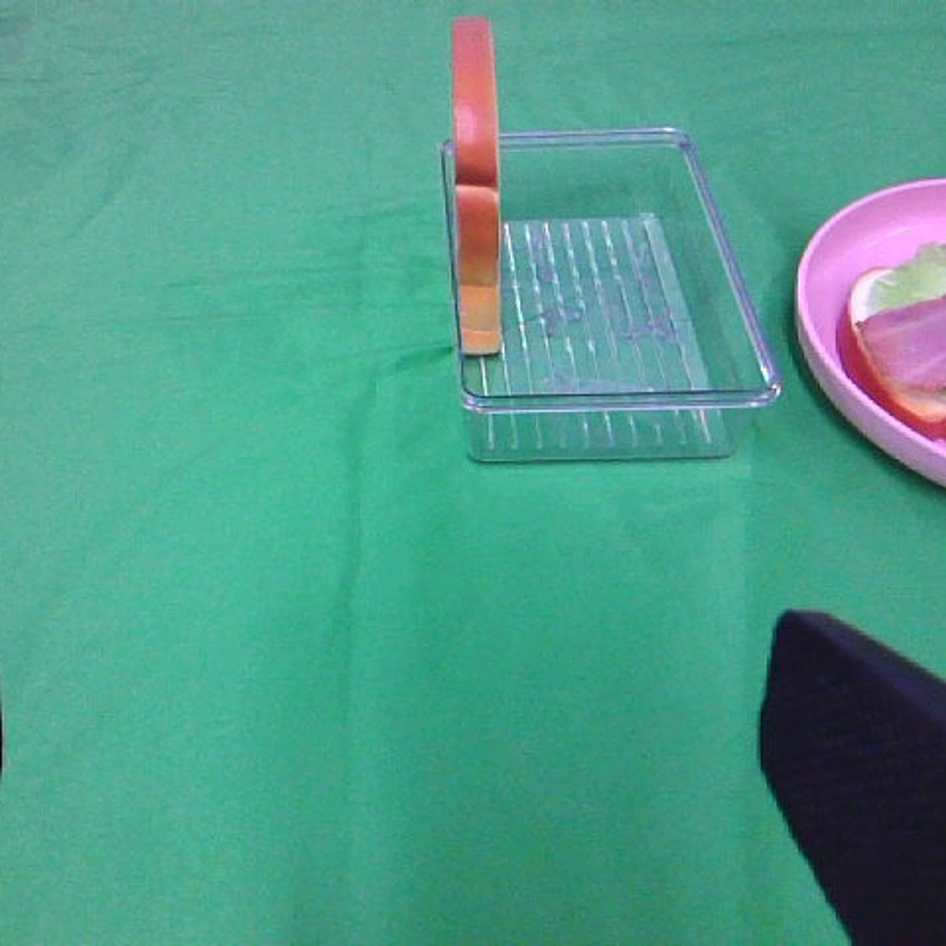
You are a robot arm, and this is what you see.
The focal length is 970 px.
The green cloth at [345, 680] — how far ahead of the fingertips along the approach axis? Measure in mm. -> That'd be 221 mm.
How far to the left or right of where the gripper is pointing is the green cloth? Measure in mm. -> About 10 mm to the left.
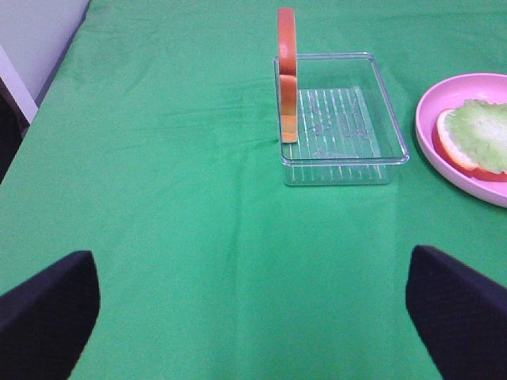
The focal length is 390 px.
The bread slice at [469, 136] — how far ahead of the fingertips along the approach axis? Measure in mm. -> That'd be 329 mm.
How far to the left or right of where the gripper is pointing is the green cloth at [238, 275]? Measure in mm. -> About 10 mm to the left.
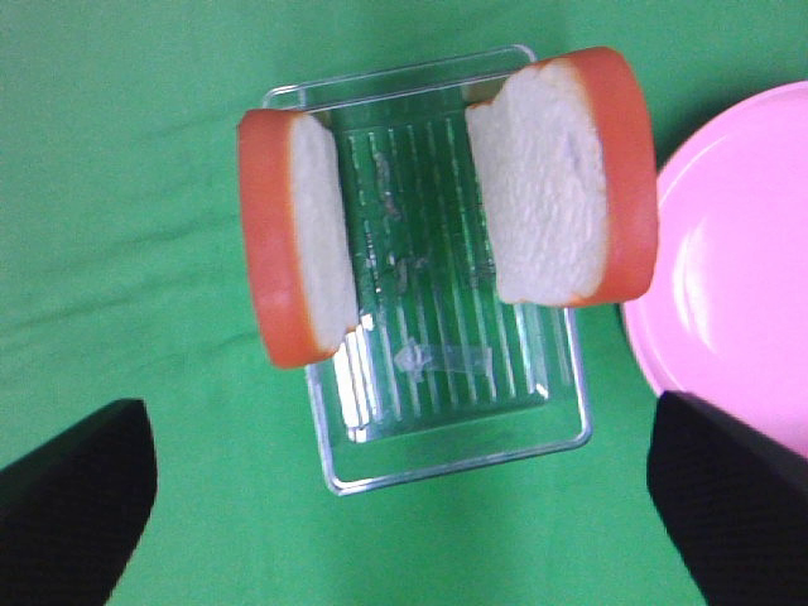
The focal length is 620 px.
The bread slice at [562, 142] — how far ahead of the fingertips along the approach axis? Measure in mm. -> That'd be 137 mm.
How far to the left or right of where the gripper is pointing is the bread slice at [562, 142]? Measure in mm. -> About 63 mm to the right.
